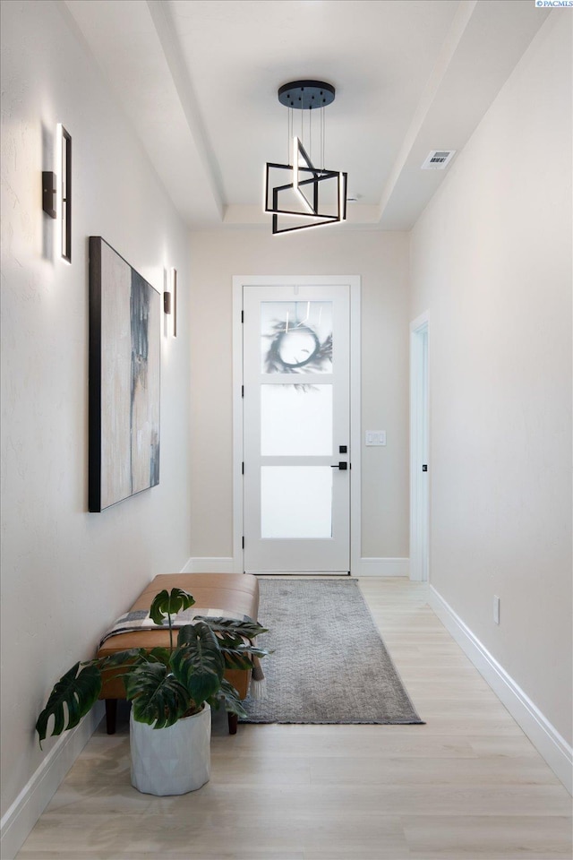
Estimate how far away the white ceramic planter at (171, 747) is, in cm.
222.3
